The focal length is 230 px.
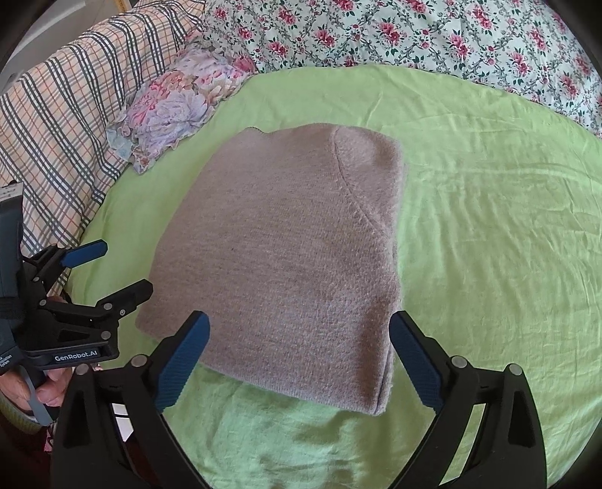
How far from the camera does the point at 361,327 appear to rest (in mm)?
143

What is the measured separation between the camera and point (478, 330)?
0.133m

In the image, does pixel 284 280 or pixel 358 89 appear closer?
pixel 284 280

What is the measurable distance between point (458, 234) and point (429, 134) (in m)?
0.184

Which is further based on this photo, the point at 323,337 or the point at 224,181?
the point at 224,181

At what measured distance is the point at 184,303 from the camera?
171mm

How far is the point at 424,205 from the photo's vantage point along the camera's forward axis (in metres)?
0.224

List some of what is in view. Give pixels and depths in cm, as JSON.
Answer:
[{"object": "green sheet", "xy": [489, 225], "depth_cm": 18.4}, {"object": "sweater", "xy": [294, 256], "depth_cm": 16.6}]

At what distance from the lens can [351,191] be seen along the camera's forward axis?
190 millimetres

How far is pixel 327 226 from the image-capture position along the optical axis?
0.176 m

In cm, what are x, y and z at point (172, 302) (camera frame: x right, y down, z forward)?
(-10.9, 4.8, 17.5)

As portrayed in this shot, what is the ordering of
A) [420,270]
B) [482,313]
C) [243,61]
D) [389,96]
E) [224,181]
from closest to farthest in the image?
[482,313] < [420,270] < [224,181] < [389,96] < [243,61]

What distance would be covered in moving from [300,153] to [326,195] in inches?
3.13

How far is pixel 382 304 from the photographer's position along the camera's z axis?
0.141 meters

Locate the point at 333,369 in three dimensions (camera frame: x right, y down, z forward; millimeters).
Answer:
(23, 78, 134)

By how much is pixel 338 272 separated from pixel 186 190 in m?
0.299

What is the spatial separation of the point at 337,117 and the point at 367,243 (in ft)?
0.944

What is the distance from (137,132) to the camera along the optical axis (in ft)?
1.439
